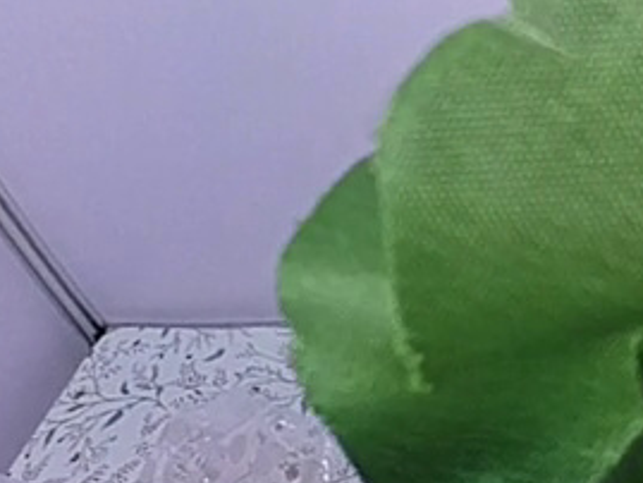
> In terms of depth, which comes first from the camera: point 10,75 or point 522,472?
point 522,472
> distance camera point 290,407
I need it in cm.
75.3
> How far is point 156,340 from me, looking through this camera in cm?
94.9
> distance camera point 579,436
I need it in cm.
6.0
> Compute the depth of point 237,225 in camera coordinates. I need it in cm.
81.2
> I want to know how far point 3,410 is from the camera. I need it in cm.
94.7
